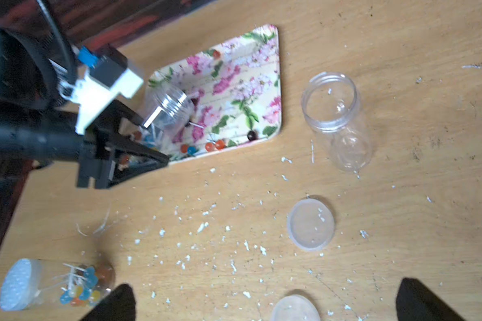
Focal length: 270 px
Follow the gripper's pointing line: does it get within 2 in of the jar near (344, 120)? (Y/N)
N.
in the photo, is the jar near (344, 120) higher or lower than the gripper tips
Higher.
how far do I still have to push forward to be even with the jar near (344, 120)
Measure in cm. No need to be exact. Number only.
16
